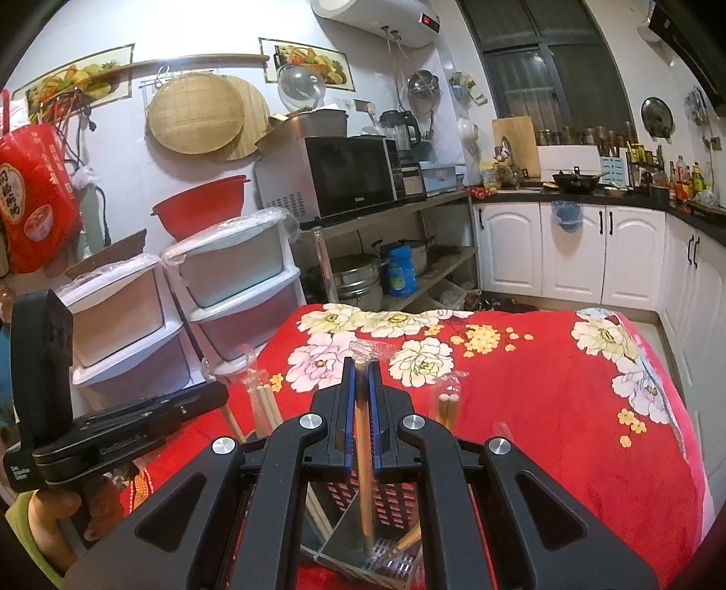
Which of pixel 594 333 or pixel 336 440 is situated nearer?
pixel 336 440

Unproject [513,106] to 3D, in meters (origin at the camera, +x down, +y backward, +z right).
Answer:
(-1.498, -1.548, 1.200)

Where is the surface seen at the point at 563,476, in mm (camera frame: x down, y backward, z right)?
(183, -183, 208)

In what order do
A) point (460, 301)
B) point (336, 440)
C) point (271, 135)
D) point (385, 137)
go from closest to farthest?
point (336, 440) < point (271, 135) < point (385, 137) < point (460, 301)

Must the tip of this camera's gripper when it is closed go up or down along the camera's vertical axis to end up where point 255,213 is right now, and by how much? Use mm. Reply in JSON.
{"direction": "up", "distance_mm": 246}

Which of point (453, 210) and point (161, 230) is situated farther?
point (453, 210)

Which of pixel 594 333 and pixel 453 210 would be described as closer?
pixel 594 333

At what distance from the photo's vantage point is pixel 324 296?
90.6 centimetres

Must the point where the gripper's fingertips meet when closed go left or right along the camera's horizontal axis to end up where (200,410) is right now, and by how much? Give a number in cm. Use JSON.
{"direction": "left", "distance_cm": 10.5}

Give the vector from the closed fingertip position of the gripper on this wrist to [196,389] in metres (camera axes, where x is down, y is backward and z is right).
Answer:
(0.025, -0.027, -0.111)

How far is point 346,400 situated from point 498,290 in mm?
1809

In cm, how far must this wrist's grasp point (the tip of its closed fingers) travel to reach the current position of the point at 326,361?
38.1

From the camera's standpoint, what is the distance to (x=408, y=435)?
0.241 feet

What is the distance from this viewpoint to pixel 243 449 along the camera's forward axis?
0.231ft

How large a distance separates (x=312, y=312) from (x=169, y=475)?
0.491 m

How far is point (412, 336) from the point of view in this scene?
494mm

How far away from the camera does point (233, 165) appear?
2.866 feet

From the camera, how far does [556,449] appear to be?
218 millimetres

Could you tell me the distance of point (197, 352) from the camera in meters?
0.637

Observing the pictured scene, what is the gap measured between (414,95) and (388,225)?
1.021 m

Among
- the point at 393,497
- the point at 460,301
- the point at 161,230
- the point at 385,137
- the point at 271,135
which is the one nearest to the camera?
the point at 393,497

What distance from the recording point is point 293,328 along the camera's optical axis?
61.8 centimetres

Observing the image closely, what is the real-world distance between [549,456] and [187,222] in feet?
2.688

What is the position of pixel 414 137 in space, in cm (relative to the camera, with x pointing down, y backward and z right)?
(-73.9, -111.5, 24.6)

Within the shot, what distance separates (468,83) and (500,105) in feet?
0.989

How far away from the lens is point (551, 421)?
25.5 centimetres

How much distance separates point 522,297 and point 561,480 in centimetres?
161.8
